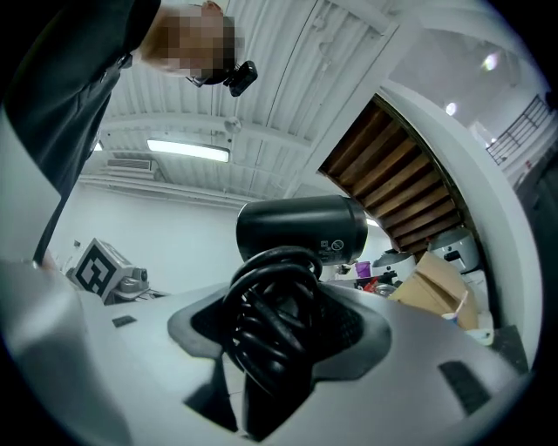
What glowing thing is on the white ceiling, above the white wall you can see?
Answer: A long light fixture
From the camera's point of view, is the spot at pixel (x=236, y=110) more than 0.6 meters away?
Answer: Yep
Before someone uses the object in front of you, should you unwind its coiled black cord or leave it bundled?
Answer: Unwind
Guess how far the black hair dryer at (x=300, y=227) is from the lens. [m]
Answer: The camera is 0.11 meters from the black hair dryer at (x=300, y=227).
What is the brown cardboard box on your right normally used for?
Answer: It is used for storing or carrying things.
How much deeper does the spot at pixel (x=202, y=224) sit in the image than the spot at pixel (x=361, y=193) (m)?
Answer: Depth difference is 0.40 meters.
